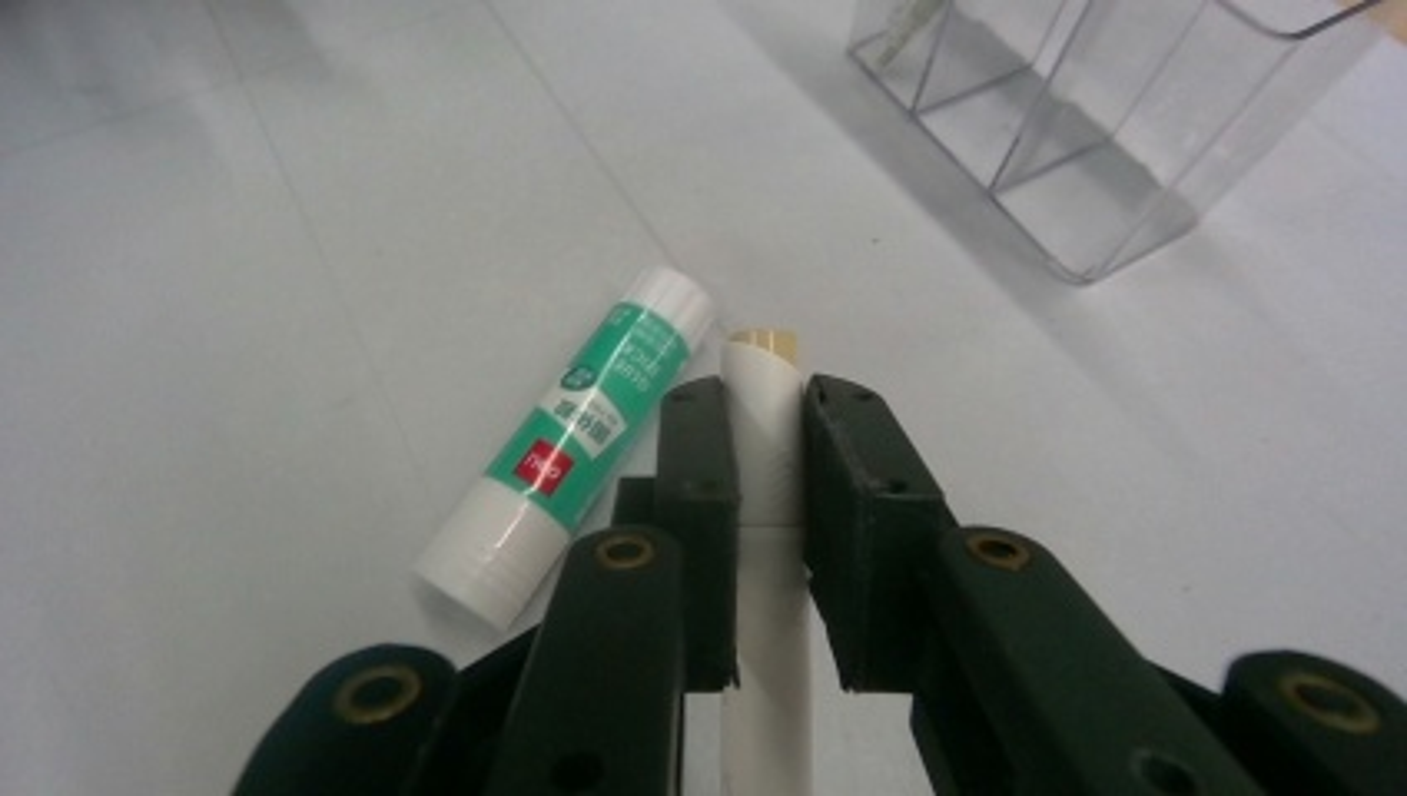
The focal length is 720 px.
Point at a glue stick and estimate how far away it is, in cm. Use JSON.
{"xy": [496, 548], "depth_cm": 15.4}
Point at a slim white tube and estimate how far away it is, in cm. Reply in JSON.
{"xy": [768, 704], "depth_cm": 8.5}
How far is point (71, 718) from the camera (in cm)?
16.0
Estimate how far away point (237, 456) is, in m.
0.189
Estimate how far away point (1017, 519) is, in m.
0.186
